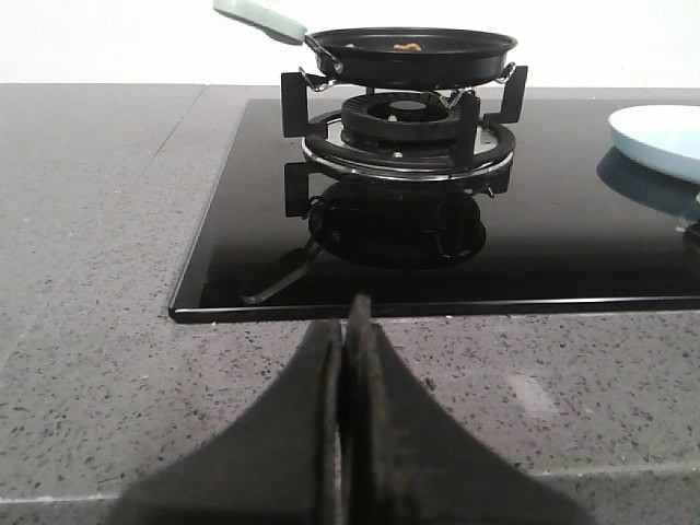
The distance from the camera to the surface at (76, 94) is 622 mm.
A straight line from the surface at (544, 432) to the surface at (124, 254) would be 228 mm long.
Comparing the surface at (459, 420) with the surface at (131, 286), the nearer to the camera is the surface at (459, 420).
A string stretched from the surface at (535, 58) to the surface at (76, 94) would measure 570 mm.
